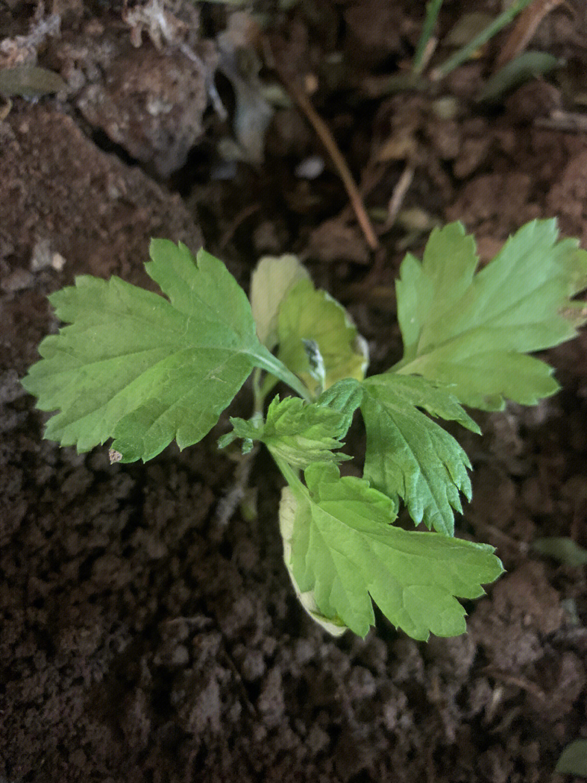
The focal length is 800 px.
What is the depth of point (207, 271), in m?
0.159
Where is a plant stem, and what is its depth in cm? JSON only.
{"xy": [280, 372], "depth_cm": 16.9}
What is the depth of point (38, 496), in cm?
15.8
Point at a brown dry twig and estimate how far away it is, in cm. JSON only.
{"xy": [333, 154], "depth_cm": 20.8}
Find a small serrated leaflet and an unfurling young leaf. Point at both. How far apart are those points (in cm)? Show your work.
Small serrated leaflet: pixel (376, 558), depth ≈ 14.6 cm
Unfurling young leaf: pixel (147, 355), depth ≈ 15.5 cm
Gap in the image plane ≈ 5.8 cm
Depth gap = 15.5 - 14.6 = 0.9 cm
Total distance = √(gap in the image plane² + depth gap²) = √(5.8² + 0.9²) = 5.9 cm
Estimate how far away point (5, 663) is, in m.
0.146
